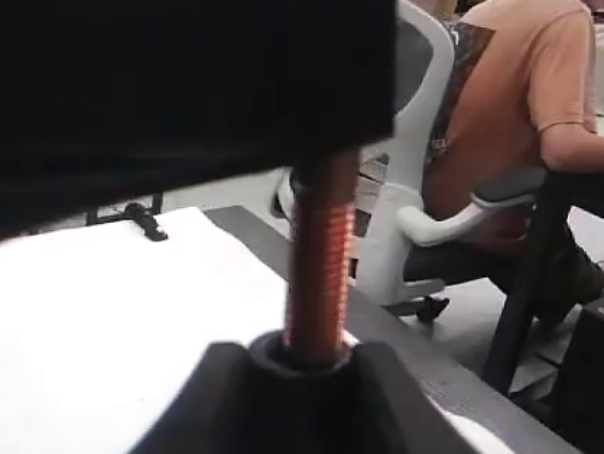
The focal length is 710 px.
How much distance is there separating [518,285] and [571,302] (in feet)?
1.426

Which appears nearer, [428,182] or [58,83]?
[58,83]

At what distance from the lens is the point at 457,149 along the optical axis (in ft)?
5.029

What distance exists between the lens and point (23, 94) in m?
0.078

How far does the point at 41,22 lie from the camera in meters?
0.075

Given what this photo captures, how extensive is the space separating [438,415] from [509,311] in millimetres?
1470

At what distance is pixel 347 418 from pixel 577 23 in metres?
1.419

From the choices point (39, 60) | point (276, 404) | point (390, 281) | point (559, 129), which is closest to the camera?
point (39, 60)

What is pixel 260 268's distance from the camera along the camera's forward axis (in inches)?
30.85

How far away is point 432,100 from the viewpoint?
134.7cm

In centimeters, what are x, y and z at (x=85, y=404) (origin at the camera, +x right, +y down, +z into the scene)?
(-16.3, 13.4, 54.6)

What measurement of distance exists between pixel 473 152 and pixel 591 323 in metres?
0.462

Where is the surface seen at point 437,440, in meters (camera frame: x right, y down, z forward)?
(0.016, 0.026, 0.087)

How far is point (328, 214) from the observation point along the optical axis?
10.0cm

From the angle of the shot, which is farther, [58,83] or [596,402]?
[596,402]

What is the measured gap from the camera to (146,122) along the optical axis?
82mm

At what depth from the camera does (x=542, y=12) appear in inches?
55.98

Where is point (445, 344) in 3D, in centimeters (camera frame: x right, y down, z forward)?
(38.0, 31.1, 190.3)

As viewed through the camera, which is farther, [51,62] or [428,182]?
[428,182]

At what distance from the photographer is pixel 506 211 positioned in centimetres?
149.6

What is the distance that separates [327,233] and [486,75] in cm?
147.0

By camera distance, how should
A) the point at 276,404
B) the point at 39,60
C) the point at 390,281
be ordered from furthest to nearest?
the point at 390,281 > the point at 276,404 > the point at 39,60

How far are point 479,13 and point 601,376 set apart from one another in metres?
0.843
